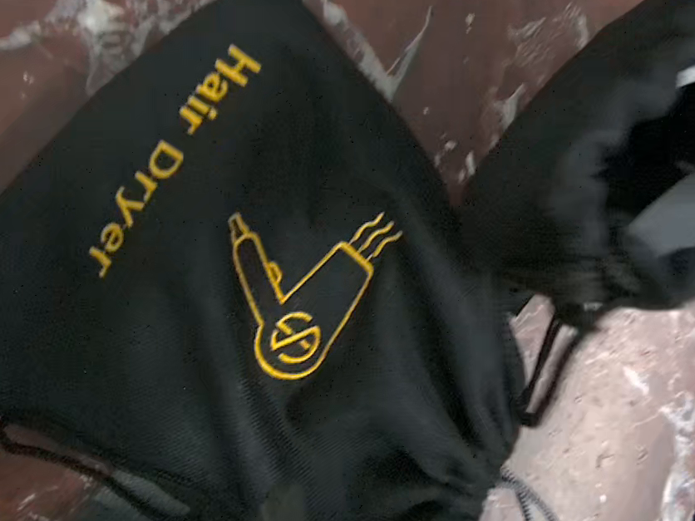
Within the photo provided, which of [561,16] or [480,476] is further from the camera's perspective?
[561,16]

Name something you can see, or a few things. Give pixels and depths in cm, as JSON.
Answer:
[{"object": "smaller black bag", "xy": [221, 247], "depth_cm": 21.8}]

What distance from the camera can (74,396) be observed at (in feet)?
0.78

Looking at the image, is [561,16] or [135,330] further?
[561,16]

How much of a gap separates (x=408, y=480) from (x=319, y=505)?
0.03 meters

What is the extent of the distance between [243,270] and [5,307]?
83 millimetres

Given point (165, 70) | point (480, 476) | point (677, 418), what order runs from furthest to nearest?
point (677, 418) > point (165, 70) > point (480, 476)

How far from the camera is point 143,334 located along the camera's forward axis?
224 millimetres

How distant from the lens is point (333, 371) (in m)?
0.22

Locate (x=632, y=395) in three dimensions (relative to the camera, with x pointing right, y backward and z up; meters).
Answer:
(0.153, -0.284, -0.070)

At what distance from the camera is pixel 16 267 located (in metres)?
0.24

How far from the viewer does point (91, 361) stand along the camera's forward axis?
23.3 centimetres

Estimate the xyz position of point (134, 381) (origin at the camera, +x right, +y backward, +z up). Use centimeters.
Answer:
(-6.9, -22.8, -3.7)

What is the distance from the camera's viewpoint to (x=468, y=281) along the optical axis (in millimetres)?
210

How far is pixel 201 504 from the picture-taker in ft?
0.77

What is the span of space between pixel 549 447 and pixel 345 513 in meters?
0.12

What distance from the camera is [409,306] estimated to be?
0.697ft

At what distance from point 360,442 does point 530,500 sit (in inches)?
4.66
